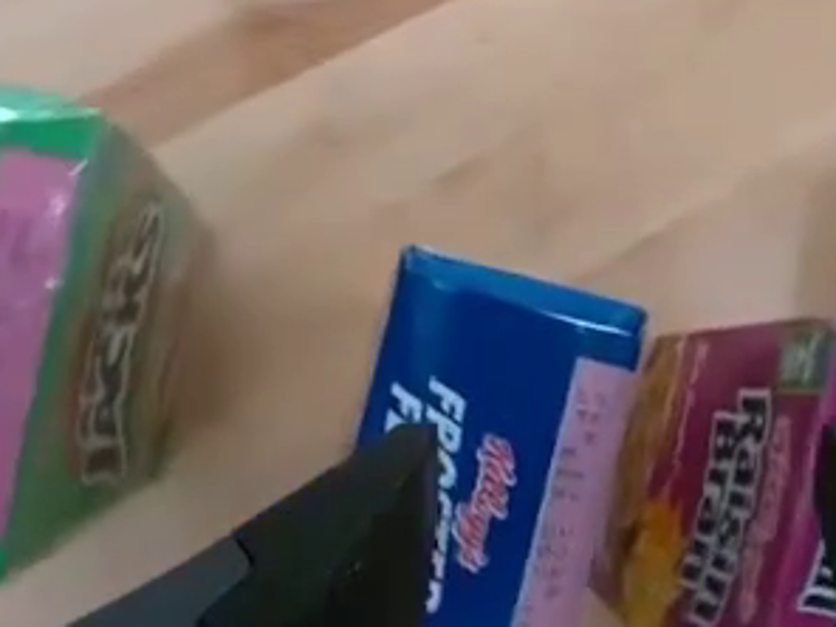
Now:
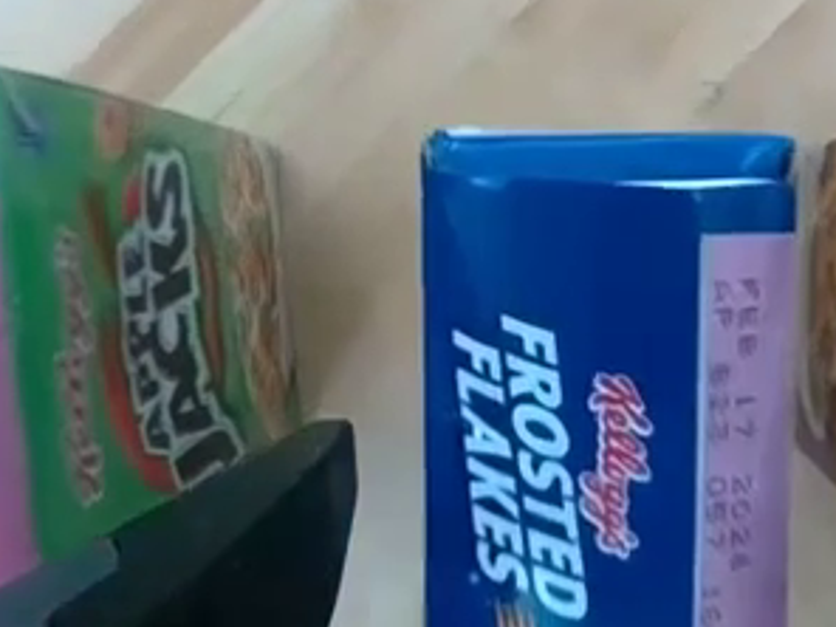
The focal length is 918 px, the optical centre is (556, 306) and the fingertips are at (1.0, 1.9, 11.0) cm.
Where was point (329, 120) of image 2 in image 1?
[259, 218]
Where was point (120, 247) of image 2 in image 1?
[112, 267]
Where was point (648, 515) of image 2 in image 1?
[498, 543]
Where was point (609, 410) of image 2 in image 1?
[489, 462]
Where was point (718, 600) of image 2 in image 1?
[531, 618]
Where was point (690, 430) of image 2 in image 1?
[541, 488]
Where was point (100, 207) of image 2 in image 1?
[112, 232]
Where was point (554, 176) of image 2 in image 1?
[491, 294]
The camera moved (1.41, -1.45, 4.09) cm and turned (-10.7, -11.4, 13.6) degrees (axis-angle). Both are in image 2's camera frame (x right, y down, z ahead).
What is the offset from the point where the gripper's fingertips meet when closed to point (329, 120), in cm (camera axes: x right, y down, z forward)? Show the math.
In image 1: (259, 218)
Lens distortion: small
Without the rotation = (259, 218) rotated by (10.7, 11.4, -13.6) degrees = (412, 100)
Disparity in x = 412 - 329 = 83 px
Pixels from centre = 412 - 556 = -144 px
Depth = (focal length * move right - pixels from centre * move ahead) / disparity = (918 * 1.41 - (-144) * 4.09) / 83 = (1294.38 - (-588.96)) / 83 = 1883.34 / 83 = 22.7 cm
Right of the camera = (x - centre x) * depth / focal length = (329 - 556) * 22.7 / 918 = -5.6 cm
Down from the camera = (y - centre y) * depth / focal length = (120 - 306) * 22.7 / 918 = -4.6 cm
From the fingertips = (right, down, depth) - fingertips = (-5.6, -4.6, 22.7) - (1.0, 1.9, 11.0) = (-6.6, -6.5, 11.7) cm
Between the fingers? no
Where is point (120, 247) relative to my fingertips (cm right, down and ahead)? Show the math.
In image 1: (112, 267)
Lens distortion: small
Without the rotation = (112, 267) rotated by (10.7, 11.4, -13.6) degrees = (298, 182)
Disparity in x = 298 - 120 = 178 px
Pixels from centre = 298 - 556 = -258 px
Depth = (focal length * move right - pixels from centre * move ahead) / disparity = (918 * 1.41 - (-258) * 4.09) / 178 = (1294.38 - (-1055.22)) / 178 = 2349.6 / 178 = 13.2 cm
Right of the camera = (x - centre x) * depth / focal length = (120 - 556) * 13.2 / 918 = -6.3 cm
Down from the camera = (y - centre y) * depth / focal length = (247 - 306) * 13.2 / 918 = -0.8 cm
From the fingertips = (right, down, depth) - fingertips = (-6.3, -0.8, 13.2) - (1.0, 1.9, 11.0) = (-7.3, -2.7, 2.2) cm
Between the fingers? no
